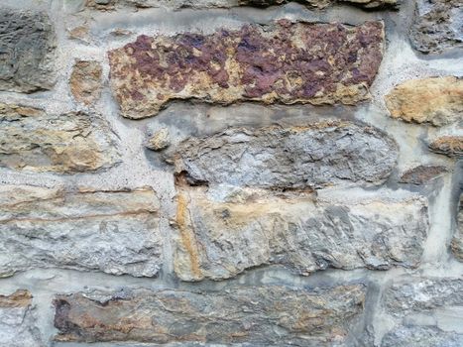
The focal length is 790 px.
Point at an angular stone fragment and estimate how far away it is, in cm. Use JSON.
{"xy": [249, 65], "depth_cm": 118.7}
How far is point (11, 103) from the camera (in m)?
1.205
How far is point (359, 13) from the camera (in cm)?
118.2
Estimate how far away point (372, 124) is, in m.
1.223
